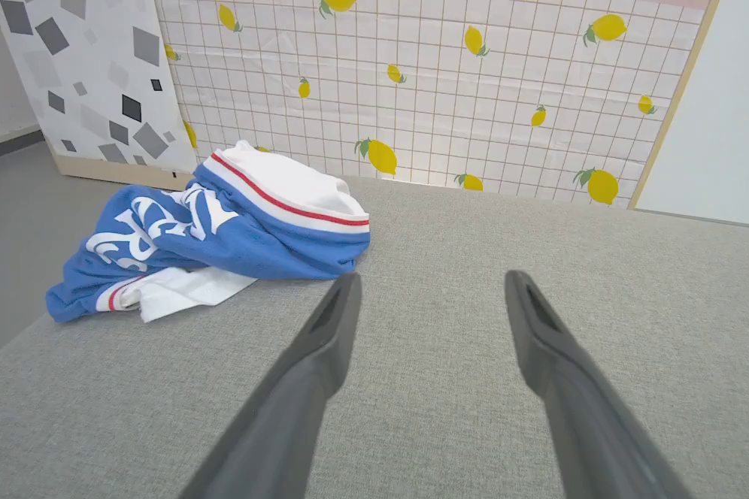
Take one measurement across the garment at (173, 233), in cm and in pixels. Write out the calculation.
True size ≈ 21.5 cm
Endpoints: (73, 255), (351, 196)
Size in pixels = sqrt((351 - 73)^2 + (255 - 196)^2) = 284 px
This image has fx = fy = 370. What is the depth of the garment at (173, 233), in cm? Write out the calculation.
Distance from the camera = focal length * true size / size in pixels = 370 * 21.5 / 284 = 28.0 cm
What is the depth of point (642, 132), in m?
0.855
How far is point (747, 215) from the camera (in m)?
1.081
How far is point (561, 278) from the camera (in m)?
0.320
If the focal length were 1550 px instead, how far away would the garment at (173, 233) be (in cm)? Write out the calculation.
Distance from the camera = focal length * true size / size in pixels = 1550 * 21.5 / 284 = 117.3 cm
